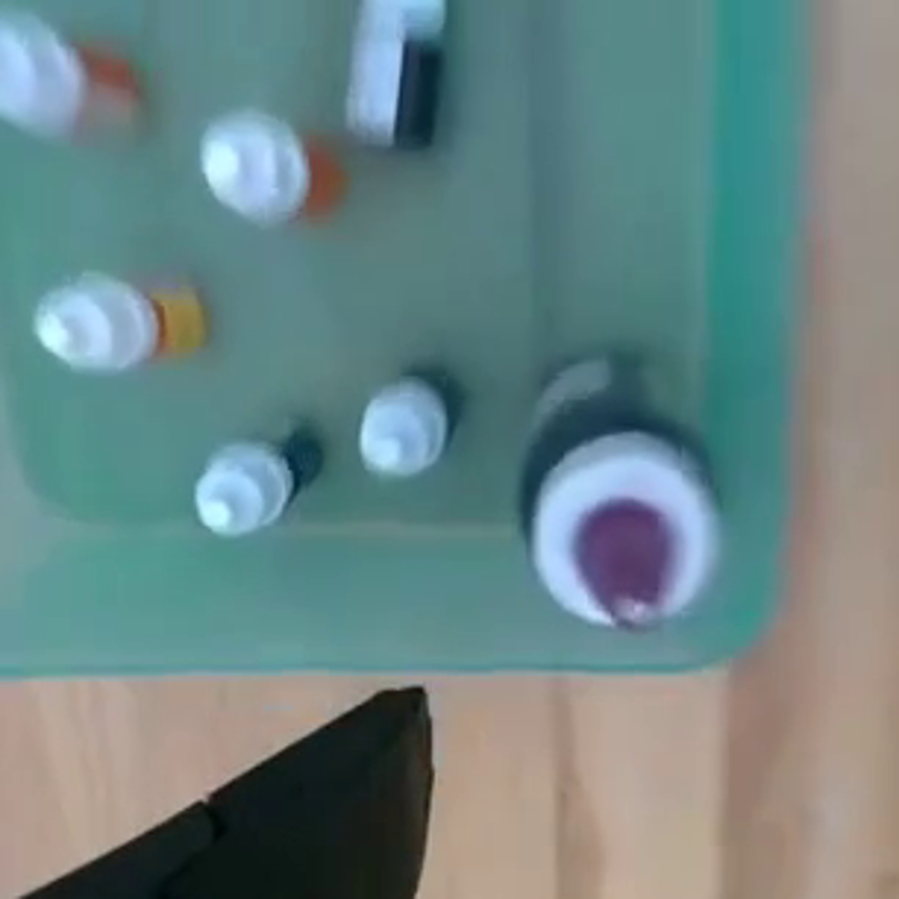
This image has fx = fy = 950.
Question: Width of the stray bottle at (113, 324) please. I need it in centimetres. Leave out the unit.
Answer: 1.8

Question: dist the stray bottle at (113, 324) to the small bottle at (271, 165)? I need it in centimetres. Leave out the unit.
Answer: 4.4

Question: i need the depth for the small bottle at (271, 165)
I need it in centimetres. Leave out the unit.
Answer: 18.1

